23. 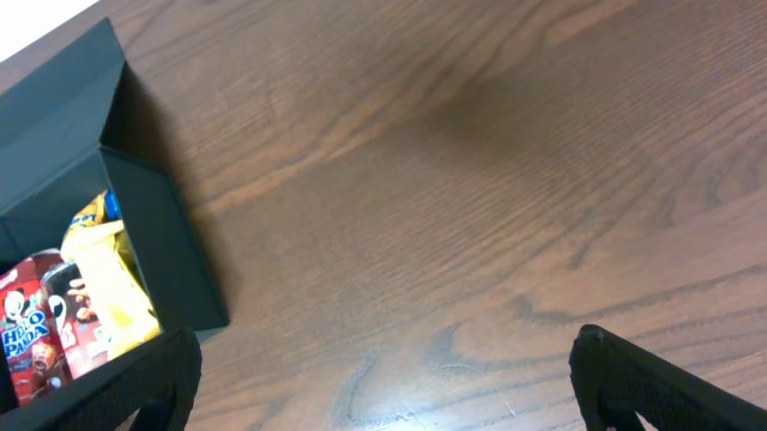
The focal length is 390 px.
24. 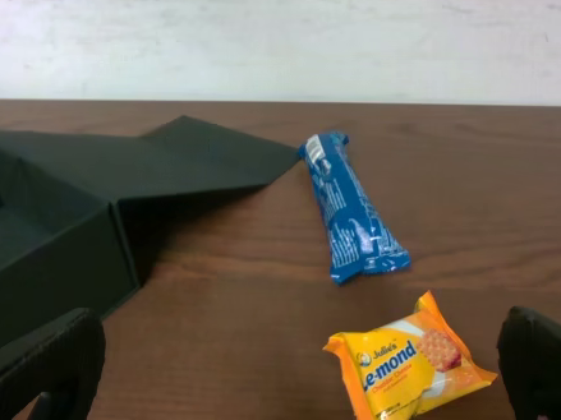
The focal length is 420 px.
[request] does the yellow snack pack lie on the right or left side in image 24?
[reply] right
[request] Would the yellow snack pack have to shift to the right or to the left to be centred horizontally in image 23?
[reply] right
